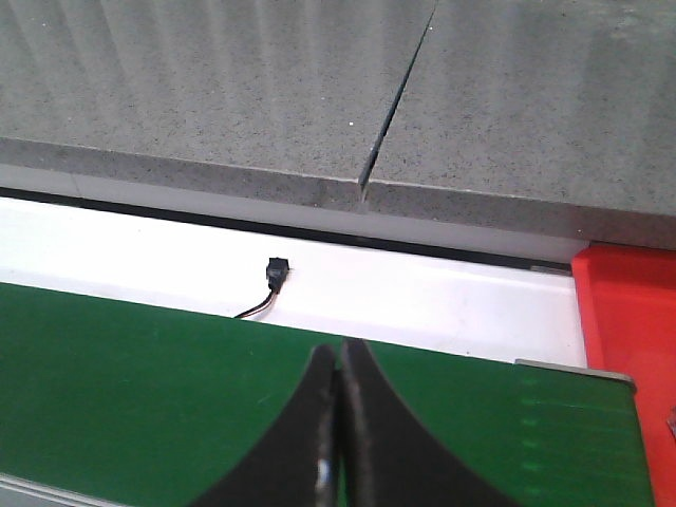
- distant one of pixel (123, 434), pixel (305, 226): pixel (305, 226)
- distant one of pixel (213, 198), pixel (631, 431): pixel (213, 198)
- distant one of pixel (346, 24), pixel (536, 397): pixel (346, 24)
- pixel (602, 208) camera depth (millimeters): 462
